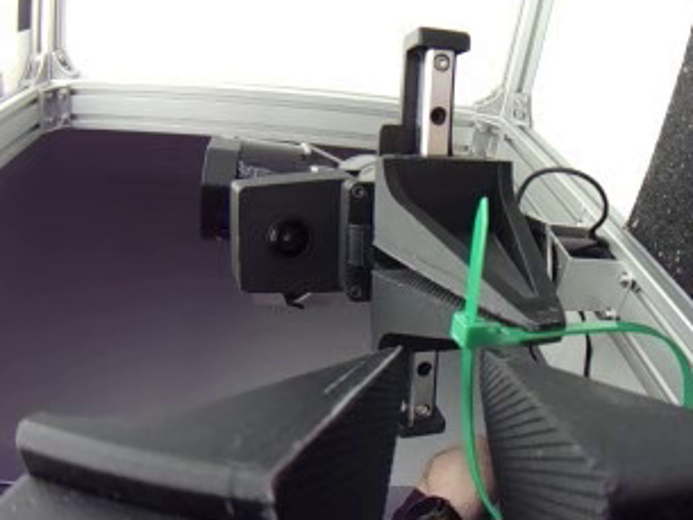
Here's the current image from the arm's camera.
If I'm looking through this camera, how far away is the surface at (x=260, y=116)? That's 73.4 centimeters.
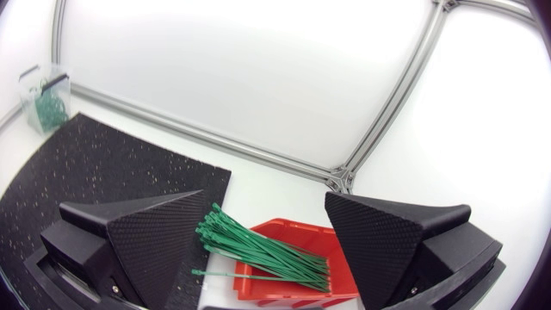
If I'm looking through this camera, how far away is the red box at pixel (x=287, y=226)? That's 32.2 centimeters.
